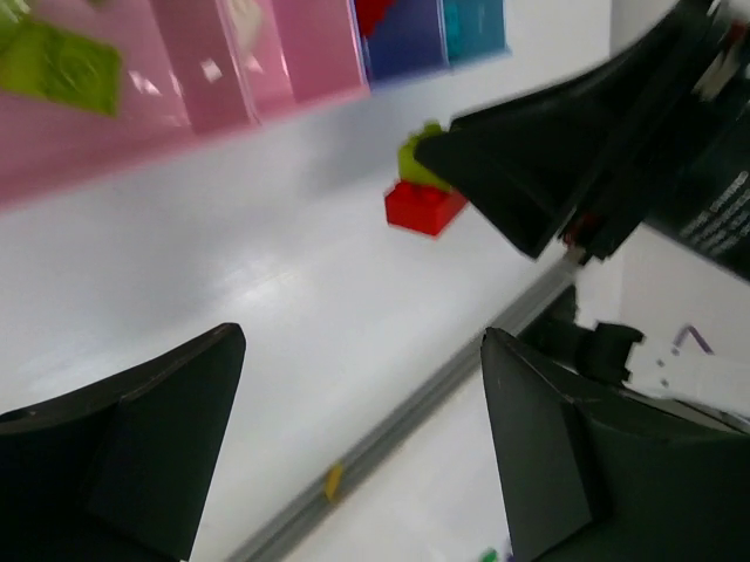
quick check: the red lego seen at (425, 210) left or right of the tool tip right
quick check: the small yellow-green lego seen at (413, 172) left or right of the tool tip right
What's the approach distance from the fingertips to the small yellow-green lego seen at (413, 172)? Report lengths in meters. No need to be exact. ~0.12 m
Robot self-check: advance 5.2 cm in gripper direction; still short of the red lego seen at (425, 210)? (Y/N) Y
